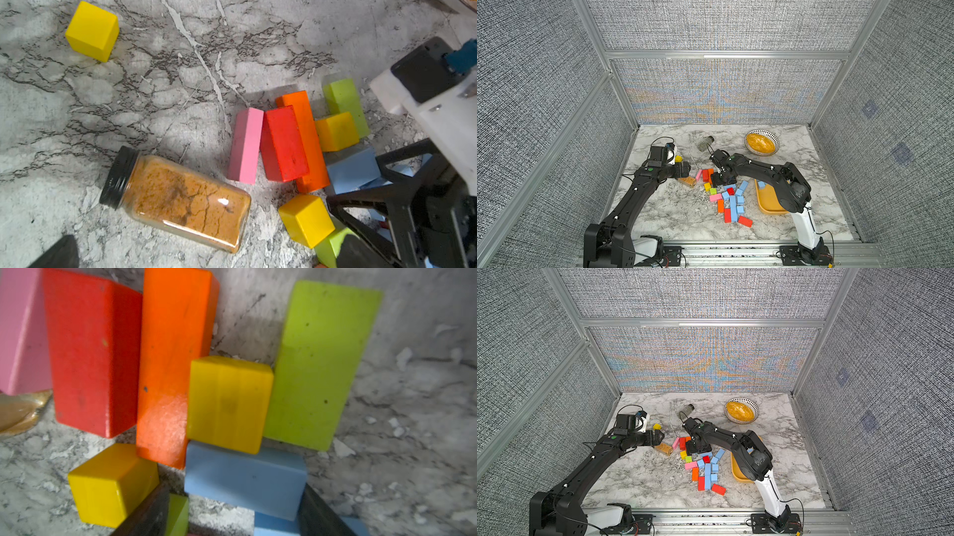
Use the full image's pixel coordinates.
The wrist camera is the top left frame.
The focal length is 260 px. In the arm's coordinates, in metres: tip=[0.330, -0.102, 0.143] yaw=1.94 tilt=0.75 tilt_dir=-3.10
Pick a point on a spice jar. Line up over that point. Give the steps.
Spice jar: at (181, 202)
Going straight down, the gripper lands at: (165, 208)
Gap right in the picture ≈ 0.011 m
Gap up in the picture ≈ 0.003 m
Picture right, in the arm's axes = (cos(yaw), sin(yaw)) = (cos(1.94), sin(1.94)) = (-0.361, 0.933)
Picture up, in the arm's axes = (-sin(yaw), cos(yaw)) = (-0.933, -0.361)
Move = gap right * picture right + gap up * picture up = 0.011 * (-0.361, 0.933) + 0.003 * (-0.933, -0.361) = (-0.007, 0.009) m
New position = tip + move = (0.330, -0.102) + (-0.007, 0.009) = (0.323, -0.093) m
Length of the move = sqrt((-0.007)^2 + 0.009^2) = 0.011 m
Already lined up (within 0.02 m)? 0.011 < 0.02, so yes
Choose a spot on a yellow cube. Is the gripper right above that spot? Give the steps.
Yellow cube: at (92, 30)
Going straight down, the gripper lands at: (165, 208)
Gap right in the picture ≈ -0.058 m
Gap up in the picture ≈ 0.120 m
Picture right, in the arm's axes = (cos(yaw), sin(yaw)) = (cos(1.94), sin(1.94)) = (-0.361, 0.933)
Picture up, in the arm's axes = (-sin(yaw), cos(yaw)) = (-0.933, -0.361)
Move = gap right * picture right + gap up * picture up = -0.058 * (-0.361, 0.933) + 0.120 * (-0.933, -0.361) = (-0.091, -0.097) m
New position = tip + move = (0.330, -0.102) + (-0.091, -0.097) = (0.239, -0.199) m
Length of the move = sqrt((-0.091)^2 + (-0.097)^2) = 0.133 m
Lined up (within 0.02 m)? 0.133 >= 0.02, so no
